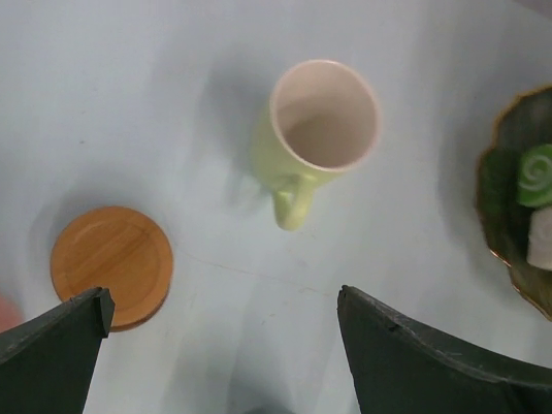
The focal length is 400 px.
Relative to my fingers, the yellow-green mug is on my right.
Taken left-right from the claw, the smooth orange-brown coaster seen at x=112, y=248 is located 3.3 inches to the left.
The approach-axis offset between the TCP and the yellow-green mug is 8.4 inches.
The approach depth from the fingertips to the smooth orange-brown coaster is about 4.5 inches.
